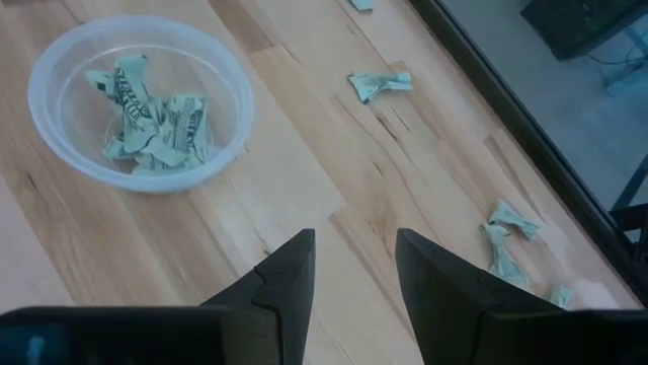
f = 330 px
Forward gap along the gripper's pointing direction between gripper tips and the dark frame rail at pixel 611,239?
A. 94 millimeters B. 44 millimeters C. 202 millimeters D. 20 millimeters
C
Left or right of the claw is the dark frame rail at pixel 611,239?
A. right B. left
A
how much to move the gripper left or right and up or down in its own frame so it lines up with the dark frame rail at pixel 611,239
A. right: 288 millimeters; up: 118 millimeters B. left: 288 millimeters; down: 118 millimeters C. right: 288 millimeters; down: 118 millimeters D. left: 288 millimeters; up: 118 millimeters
C
